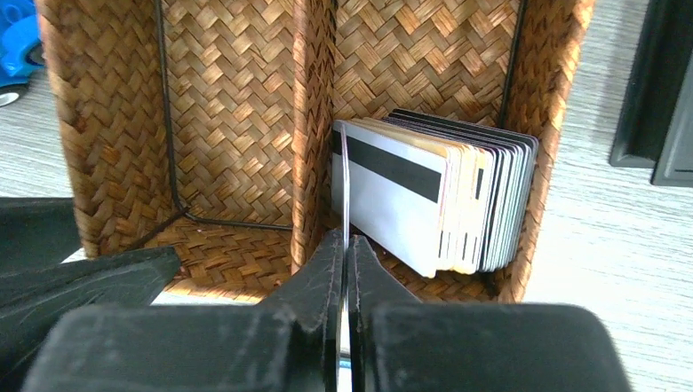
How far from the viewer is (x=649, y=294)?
23.1cm

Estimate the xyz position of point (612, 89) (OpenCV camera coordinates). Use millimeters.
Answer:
(139, -56, 197)

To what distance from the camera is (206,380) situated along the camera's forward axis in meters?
0.031

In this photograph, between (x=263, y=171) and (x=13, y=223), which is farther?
(x=263, y=171)

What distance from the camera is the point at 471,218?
0.155 metres

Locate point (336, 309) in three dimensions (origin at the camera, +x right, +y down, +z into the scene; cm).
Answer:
(-0.2, 2.4, 8.0)

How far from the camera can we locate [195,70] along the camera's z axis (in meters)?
0.216

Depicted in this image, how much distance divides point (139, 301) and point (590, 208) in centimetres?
23.8

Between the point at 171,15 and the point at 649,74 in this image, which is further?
the point at 171,15

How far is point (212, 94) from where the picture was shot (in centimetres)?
22.0

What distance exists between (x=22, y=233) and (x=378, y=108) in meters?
0.174

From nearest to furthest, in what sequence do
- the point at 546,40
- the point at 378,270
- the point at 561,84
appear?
the point at 378,270 < the point at 561,84 < the point at 546,40

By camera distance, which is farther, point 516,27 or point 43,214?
point 516,27

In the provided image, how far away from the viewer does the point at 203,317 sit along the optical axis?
3.4cm

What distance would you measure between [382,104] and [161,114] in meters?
0.126

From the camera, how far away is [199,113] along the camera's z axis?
224mm

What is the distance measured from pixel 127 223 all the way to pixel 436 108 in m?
0.171

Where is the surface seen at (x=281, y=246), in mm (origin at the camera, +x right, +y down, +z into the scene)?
(-37, 29, 218)

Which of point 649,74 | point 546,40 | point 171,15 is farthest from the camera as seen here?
point 171,15

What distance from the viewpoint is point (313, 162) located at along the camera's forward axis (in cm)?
17.0

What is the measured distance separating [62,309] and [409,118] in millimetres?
164

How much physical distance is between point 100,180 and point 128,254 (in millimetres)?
43

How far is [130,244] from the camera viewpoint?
192 mm
